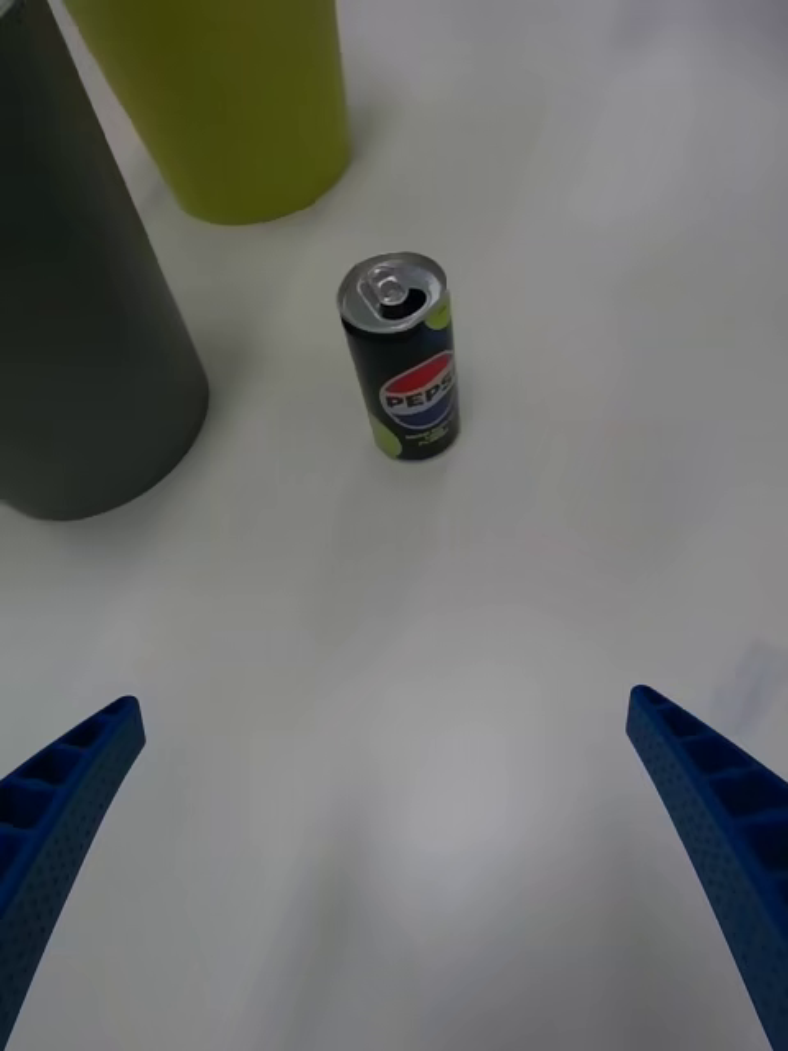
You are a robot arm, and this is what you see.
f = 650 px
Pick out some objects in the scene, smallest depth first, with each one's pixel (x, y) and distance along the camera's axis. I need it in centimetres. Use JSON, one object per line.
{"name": "black pepsi can", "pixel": [394, 309], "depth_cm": 29.6}
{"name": "dark gray cylinder", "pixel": [104, 390], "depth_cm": 32.8}
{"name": "yellow-green cup", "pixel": [240, 105], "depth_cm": 43.0}

